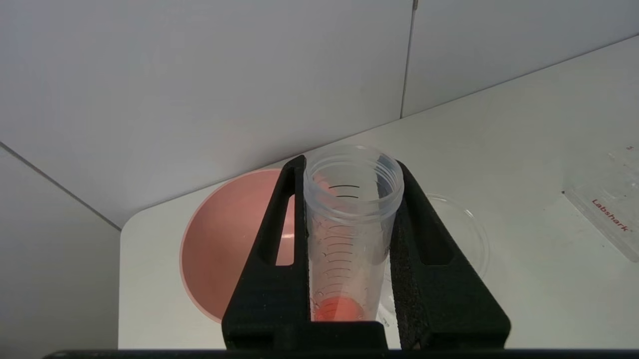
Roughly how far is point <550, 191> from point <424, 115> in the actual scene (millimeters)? 172 mm
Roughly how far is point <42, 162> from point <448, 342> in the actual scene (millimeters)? 379 mm
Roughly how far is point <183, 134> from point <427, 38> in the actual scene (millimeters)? 283 mm
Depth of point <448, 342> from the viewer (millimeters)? 62 mm
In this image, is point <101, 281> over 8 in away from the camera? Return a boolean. True
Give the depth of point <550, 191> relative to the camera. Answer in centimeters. 35.3 cm
